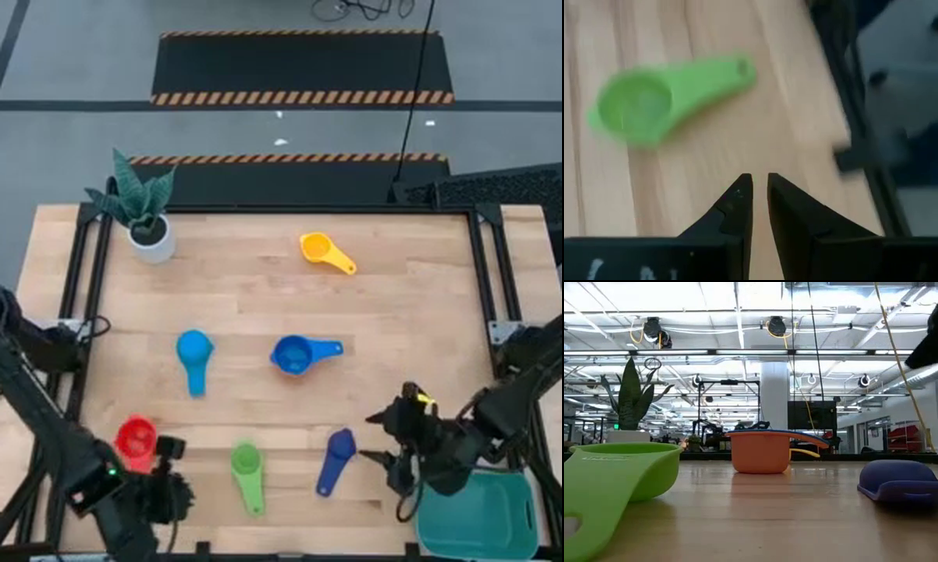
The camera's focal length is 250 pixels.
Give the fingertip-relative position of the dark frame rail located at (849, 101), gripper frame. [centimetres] Right 8.7cm; up 1.5cm; forward 11.7cm.
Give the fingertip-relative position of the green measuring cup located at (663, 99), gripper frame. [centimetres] Left 6.5cm; up 2.0cm; forward 9.9cm.
